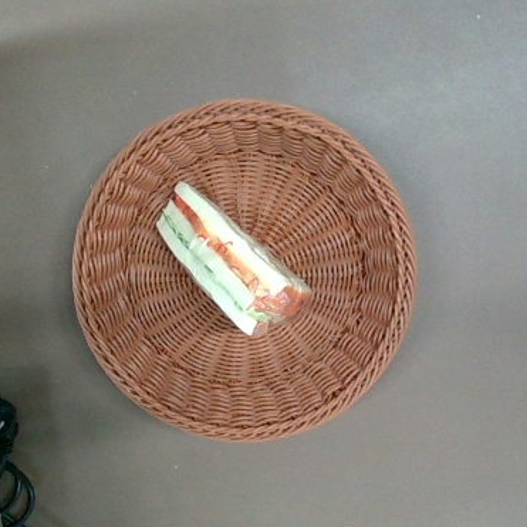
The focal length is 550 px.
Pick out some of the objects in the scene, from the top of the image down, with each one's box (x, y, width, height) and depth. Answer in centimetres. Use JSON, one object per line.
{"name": "brown wicker basket", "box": [72, 99, 344, 341], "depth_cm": 49.0}
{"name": "wrapped sandwich", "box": [158, 182, 153, 153], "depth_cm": 40.5}

